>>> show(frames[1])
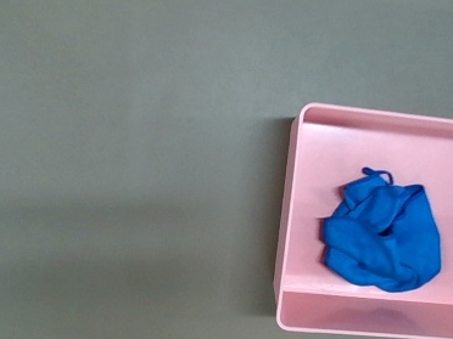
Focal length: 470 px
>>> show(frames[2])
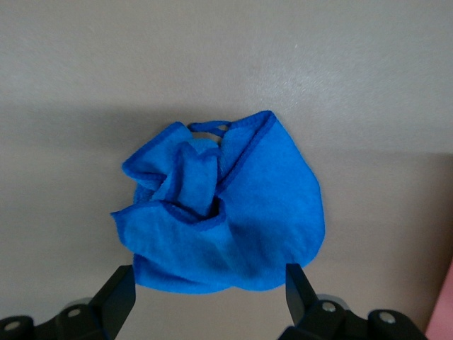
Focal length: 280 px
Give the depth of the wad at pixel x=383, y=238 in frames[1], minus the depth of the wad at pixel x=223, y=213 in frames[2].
0.40 m
